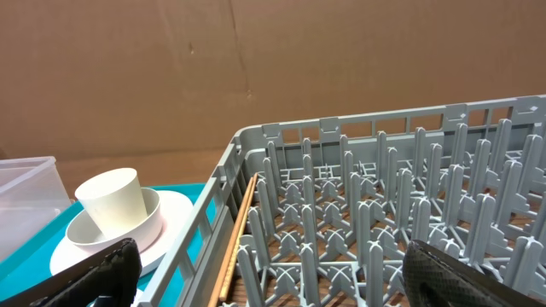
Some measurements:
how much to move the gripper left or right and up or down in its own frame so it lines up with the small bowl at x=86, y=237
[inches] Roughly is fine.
10 in left / 7 in down
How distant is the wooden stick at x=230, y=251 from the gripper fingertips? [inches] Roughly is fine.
9 in
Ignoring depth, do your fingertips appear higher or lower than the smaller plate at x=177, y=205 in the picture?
lower
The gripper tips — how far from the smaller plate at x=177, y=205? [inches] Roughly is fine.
14 in
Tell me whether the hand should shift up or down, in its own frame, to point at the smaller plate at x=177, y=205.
down
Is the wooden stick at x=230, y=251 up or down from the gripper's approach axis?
down
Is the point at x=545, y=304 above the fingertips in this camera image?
no
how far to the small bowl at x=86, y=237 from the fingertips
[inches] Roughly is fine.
15 in
